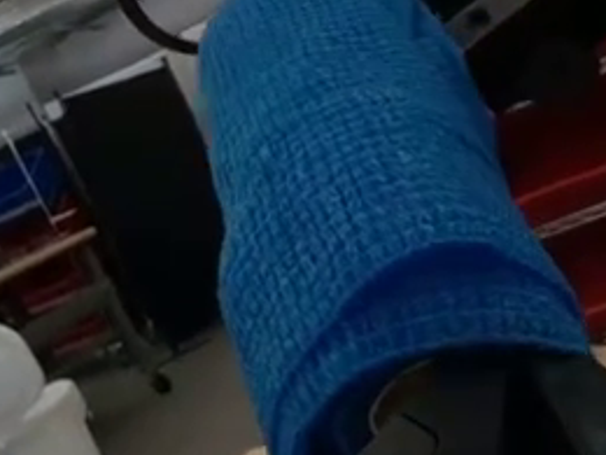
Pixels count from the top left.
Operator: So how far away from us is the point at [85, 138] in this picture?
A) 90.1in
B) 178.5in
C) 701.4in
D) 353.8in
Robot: B) 178.5in
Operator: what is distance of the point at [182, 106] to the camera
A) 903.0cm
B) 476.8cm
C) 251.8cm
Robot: B) 476.8cm
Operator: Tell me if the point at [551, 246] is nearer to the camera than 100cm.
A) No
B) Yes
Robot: A) No
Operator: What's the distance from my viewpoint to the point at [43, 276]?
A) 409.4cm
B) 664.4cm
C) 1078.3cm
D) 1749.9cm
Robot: A) 409.4cm
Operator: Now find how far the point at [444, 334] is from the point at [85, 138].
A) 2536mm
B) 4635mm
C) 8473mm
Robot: B) 4635mm
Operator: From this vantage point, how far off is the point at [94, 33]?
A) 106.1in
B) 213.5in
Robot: B) 213.5in
